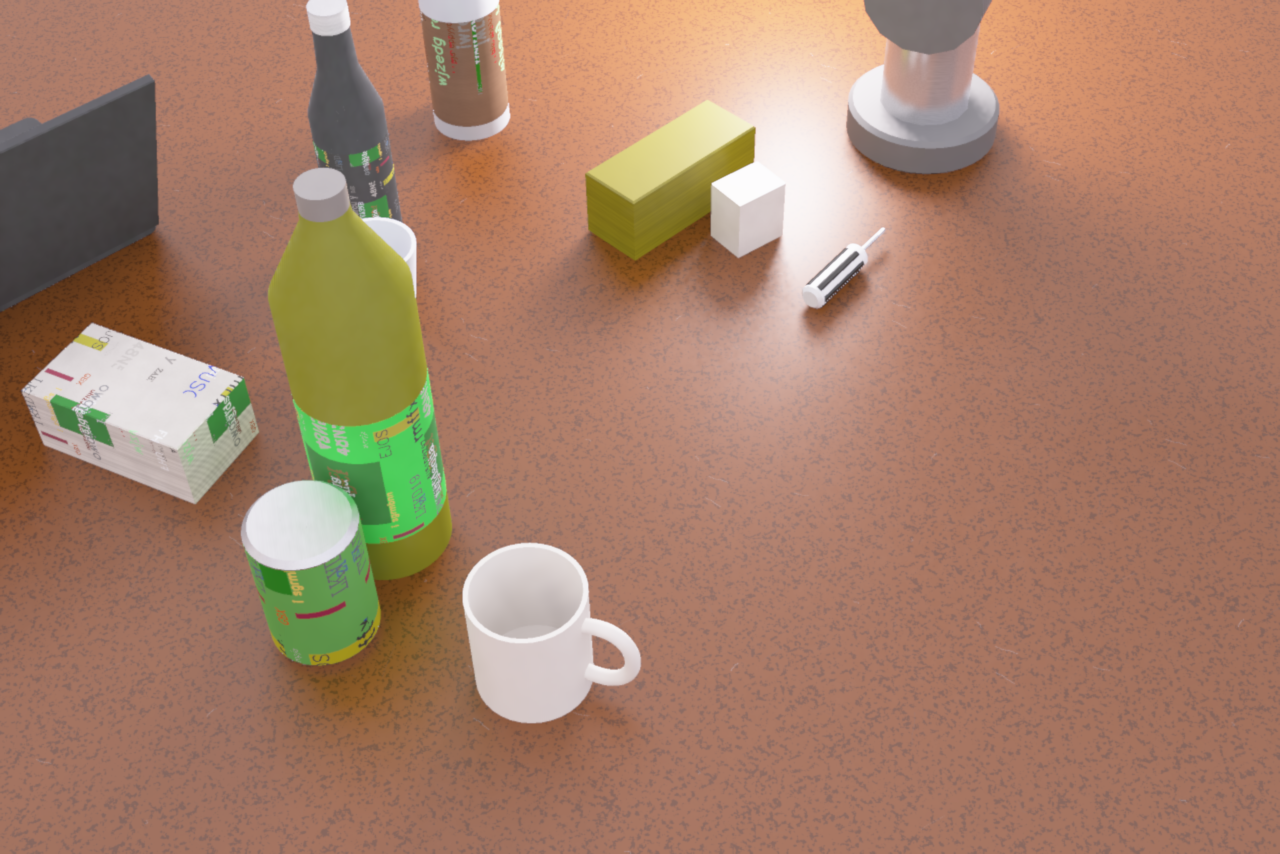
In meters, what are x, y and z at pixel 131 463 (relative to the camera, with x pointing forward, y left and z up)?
(1.167, 0.371, -0.027)

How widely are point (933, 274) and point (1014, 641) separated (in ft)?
1.221

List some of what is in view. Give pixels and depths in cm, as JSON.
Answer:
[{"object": "block", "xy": [666, 178], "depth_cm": 131.9}, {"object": "screwdriver", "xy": [836, 273], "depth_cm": 129.6}]

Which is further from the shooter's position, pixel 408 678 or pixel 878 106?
pixel 878 106

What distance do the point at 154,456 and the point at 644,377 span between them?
370 millimetres

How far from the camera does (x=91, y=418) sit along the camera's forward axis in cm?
114.9

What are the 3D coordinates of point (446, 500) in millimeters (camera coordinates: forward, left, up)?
(1119, 135, -51)

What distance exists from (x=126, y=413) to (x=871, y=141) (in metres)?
0.677

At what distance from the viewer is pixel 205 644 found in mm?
1080

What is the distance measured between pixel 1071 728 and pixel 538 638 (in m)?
0.347

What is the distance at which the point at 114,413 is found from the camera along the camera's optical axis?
114.9 cm

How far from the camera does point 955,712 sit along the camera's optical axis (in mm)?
1032

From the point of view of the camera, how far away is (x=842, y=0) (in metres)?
1.616

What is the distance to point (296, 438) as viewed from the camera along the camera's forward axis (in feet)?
3.972

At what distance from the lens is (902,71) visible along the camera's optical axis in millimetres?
1383

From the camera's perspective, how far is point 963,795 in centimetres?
99.0

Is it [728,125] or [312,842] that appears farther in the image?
[728,125]

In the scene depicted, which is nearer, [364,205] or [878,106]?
[364,205]
